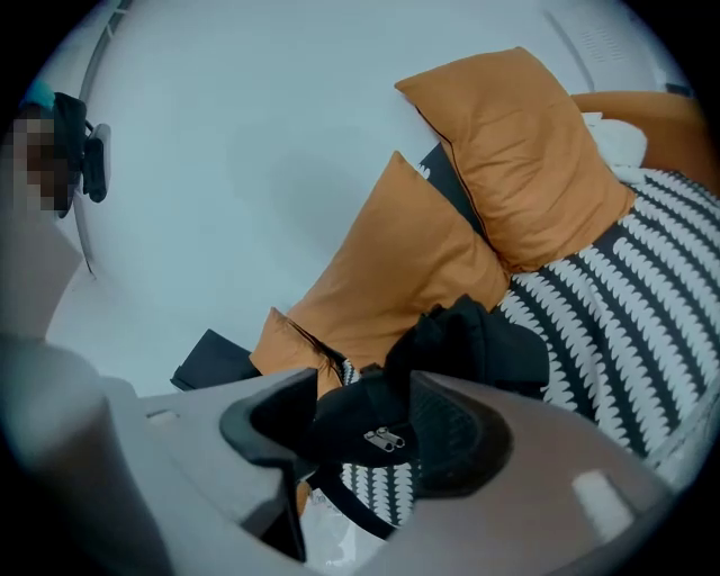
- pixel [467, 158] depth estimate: 272 mm
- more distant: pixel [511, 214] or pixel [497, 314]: pixel [497, 314]
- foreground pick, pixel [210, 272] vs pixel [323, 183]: pixel [323, 183]
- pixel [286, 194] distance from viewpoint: 458 mm
